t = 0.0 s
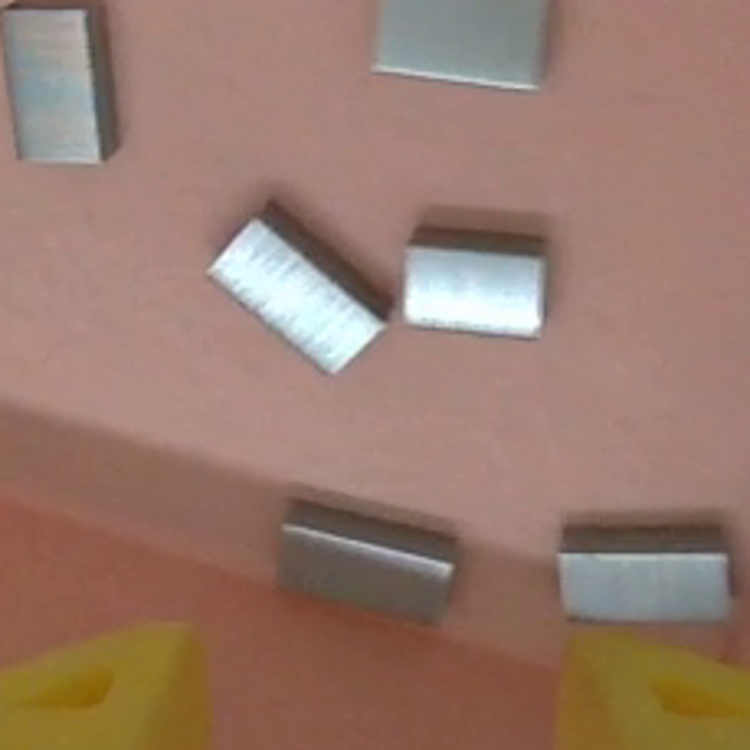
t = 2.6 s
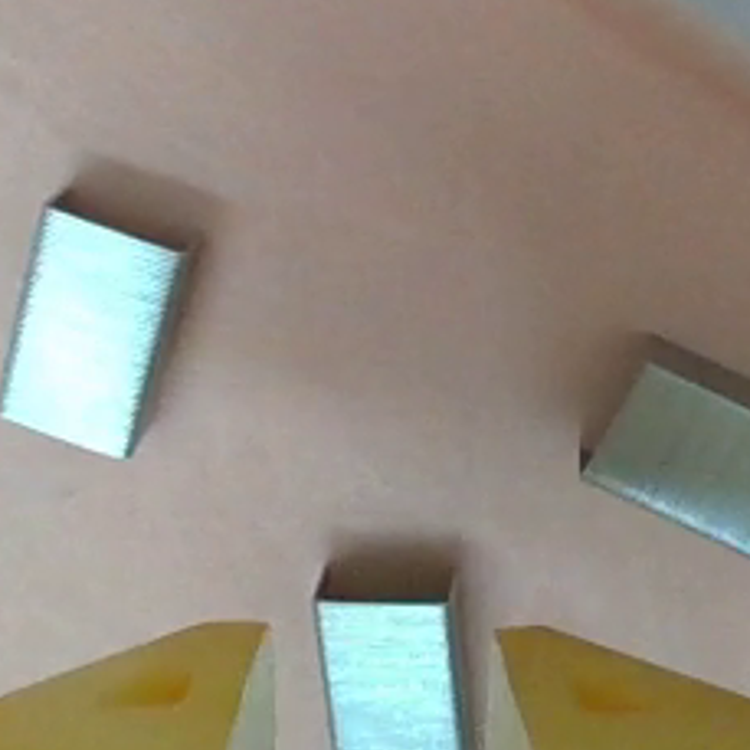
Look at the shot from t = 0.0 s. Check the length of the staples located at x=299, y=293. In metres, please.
0.023
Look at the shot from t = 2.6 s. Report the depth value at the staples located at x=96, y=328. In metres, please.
0.108
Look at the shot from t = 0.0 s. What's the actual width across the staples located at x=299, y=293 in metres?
0.013
